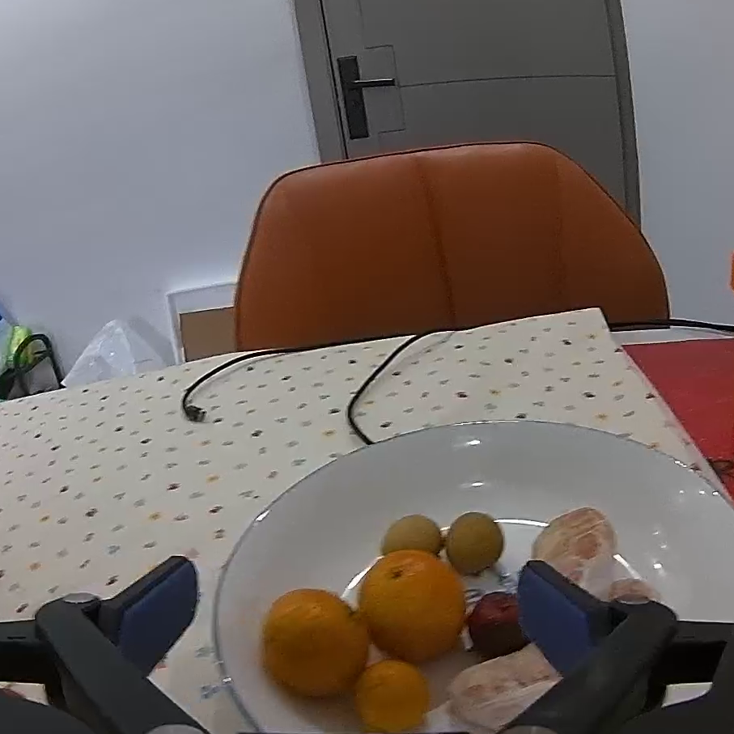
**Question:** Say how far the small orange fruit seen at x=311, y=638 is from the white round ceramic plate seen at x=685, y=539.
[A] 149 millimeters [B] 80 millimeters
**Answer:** [A] 149 millimeters

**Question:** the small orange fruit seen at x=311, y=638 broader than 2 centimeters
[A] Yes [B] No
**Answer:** [A] Yes

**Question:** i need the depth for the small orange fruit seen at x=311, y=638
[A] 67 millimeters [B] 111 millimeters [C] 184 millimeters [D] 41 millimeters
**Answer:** [C] 184 millimeters

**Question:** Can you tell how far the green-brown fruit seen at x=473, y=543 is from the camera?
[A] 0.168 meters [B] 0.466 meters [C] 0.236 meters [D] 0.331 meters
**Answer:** [C] 0.236 meters

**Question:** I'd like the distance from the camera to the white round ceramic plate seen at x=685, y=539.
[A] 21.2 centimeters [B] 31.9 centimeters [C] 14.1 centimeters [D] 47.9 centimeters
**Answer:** [A] 21.2 centimeters

